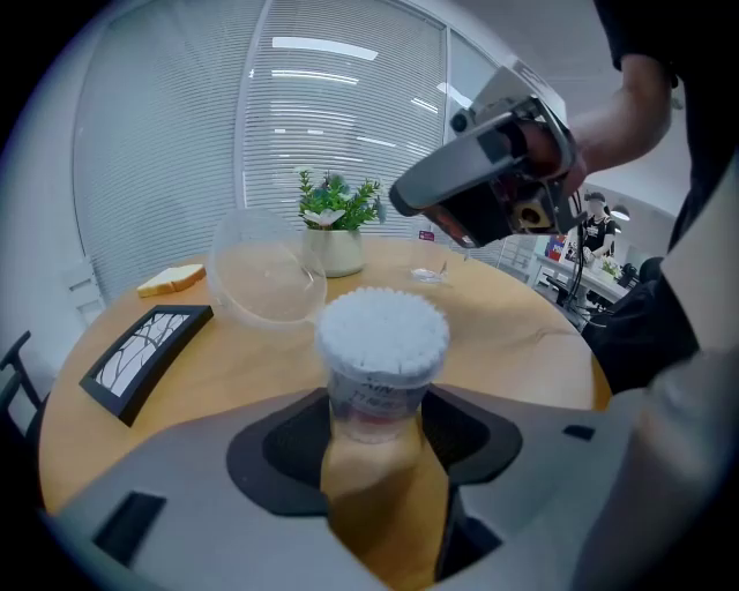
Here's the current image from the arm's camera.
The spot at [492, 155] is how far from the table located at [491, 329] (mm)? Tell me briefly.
Best guess: 186mm.
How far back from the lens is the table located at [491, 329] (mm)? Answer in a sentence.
The camera is 188mm from the table located at [491, 329].
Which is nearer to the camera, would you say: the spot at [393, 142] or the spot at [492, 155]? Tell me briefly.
Should be the spot at [492, 155].
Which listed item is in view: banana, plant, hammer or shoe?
Plant
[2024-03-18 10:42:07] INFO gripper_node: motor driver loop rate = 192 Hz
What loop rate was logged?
192 Hz
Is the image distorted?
Yes, it has a strong fisheye curve with dark corners.
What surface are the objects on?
They are on a round, light wood-coloured table.
